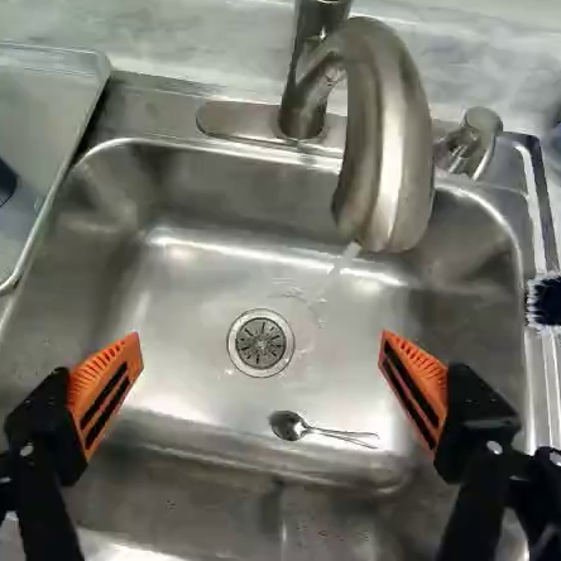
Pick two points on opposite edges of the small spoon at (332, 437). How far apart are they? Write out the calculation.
Actual size ~ 16.3 cm
Opposite edges: (269, 421), (375, 448)
Size in the image = sqrt((375 - 269)**2 + (448 - 421)**2) = 109 px
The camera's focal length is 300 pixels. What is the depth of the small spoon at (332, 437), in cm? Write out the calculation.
Distance from the camera = focal length * actual size / size in the image = 300 * 16.3 / 109 = 44.9 cm
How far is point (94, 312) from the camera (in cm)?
42.1
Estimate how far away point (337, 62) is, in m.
0.207
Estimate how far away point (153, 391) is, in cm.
48.0
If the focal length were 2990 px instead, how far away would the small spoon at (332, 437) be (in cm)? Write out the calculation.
Distance from the camera = focal length * actual size / size in the image = 2990 * 16.3 / 109 = 447.1 cm
